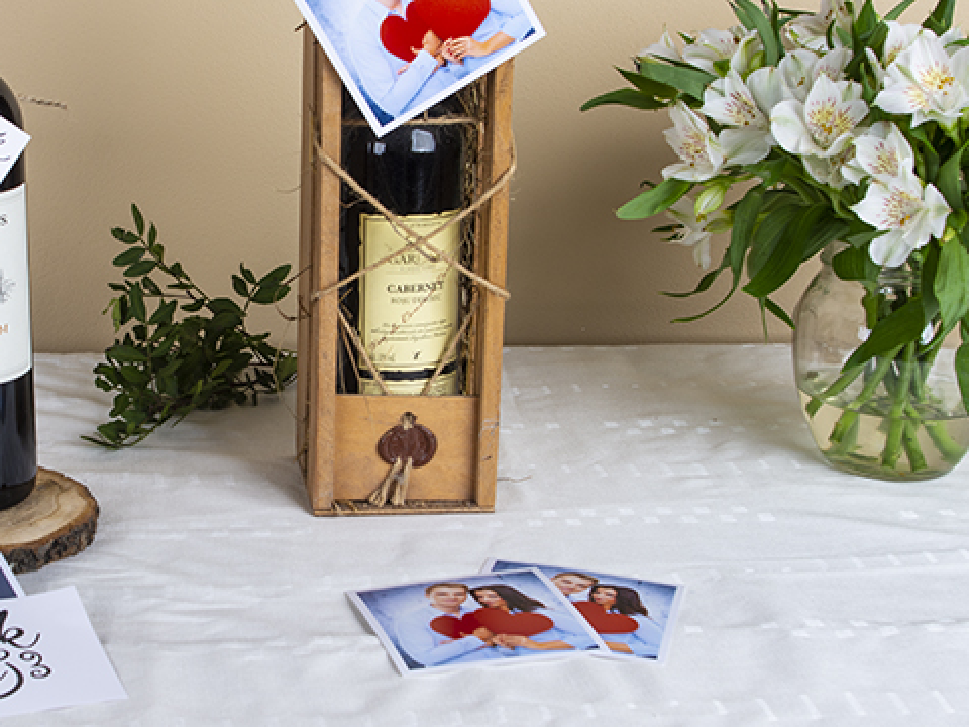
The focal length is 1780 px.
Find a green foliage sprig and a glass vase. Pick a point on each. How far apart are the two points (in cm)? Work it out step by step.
Green foliage sprig: at (182, 342), depth ≈ 105.0 cm
Glass vase: at (885, 388), depth ≈ 98.0 cm
Difference across the image ≈ 39.0 cm
Depth difference = 105.0 - 98.0 = 7.0 cm
Total distance = sqrt(difference across the image^2 + depth difference^2) = sqrt(39.0^2 + 7.0^2) = 39.6 cm
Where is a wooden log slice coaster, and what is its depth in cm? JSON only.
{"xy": [7, 528], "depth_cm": 88.9}
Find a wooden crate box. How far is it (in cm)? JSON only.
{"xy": [321, 202], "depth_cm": 90.1}
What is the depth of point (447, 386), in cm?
94.7
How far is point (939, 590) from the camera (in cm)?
86.6
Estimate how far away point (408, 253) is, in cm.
90.8
